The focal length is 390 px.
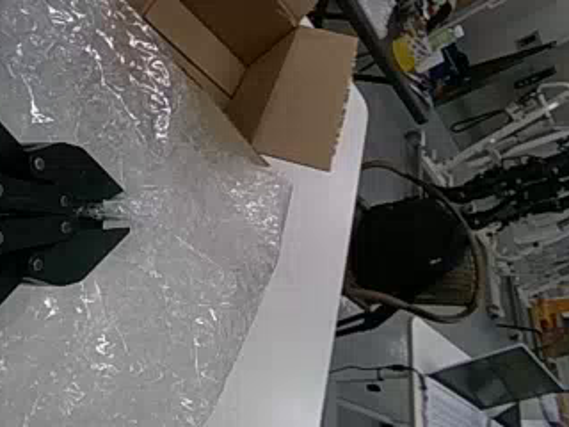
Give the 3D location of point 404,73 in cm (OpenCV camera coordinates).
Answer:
(41.9, -48.9, 134.3)

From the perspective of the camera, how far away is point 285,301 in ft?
1.57

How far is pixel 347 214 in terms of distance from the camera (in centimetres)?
65.2

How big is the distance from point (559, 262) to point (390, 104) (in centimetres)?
275.2

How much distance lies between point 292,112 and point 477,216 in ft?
9.90

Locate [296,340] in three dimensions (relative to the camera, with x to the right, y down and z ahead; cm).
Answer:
(1.4, 15.6, 47.3)

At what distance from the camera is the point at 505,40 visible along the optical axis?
4.50m

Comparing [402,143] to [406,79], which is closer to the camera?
[406,79]

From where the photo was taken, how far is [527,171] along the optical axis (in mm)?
2603

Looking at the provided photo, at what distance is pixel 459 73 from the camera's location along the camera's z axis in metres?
4.50

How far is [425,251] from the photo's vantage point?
125.7 centimetres

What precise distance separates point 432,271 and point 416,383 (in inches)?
16.71

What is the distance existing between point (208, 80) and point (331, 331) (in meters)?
0.36

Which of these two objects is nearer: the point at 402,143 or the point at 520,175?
the point at 520,175

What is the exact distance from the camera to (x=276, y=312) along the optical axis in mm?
462

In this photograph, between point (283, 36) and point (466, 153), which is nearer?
point (283, 36)

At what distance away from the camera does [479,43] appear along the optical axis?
461.3cm

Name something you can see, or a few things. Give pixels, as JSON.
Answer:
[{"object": "bubble wrap", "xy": [169, 285]}]
